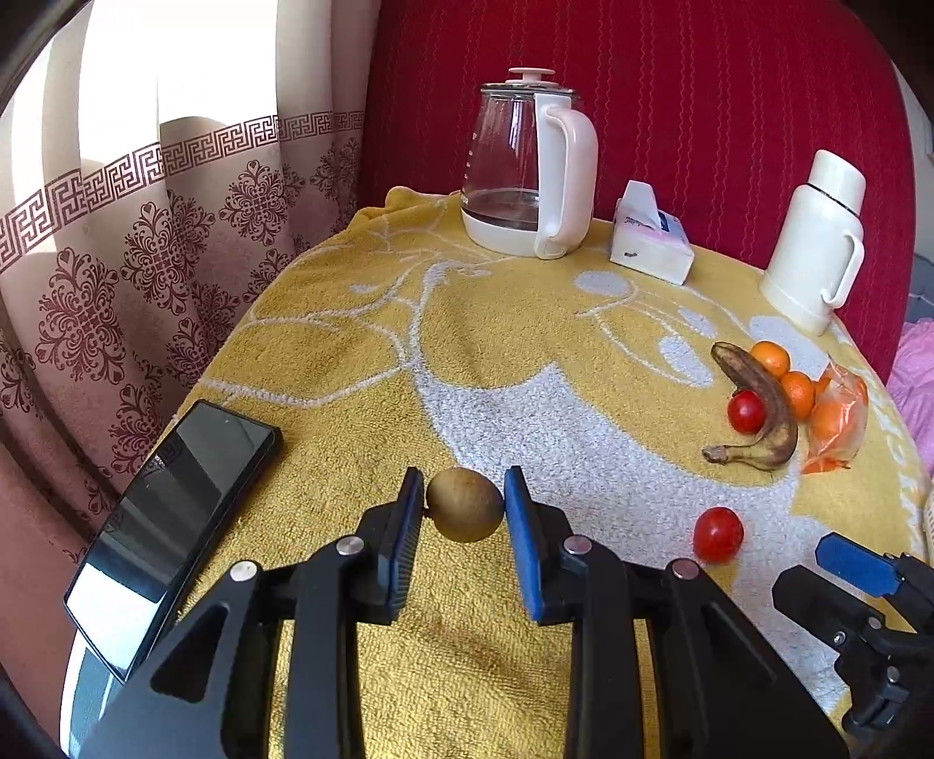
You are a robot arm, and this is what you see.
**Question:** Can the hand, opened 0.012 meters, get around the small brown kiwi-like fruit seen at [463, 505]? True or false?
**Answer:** false

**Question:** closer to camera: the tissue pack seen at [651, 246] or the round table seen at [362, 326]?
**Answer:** round table

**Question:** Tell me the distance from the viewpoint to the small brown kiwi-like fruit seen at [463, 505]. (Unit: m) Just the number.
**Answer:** 0.113

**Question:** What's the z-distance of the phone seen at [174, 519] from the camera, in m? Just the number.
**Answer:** 0.122

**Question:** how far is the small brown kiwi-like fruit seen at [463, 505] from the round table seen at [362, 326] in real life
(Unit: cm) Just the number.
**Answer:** 17.6

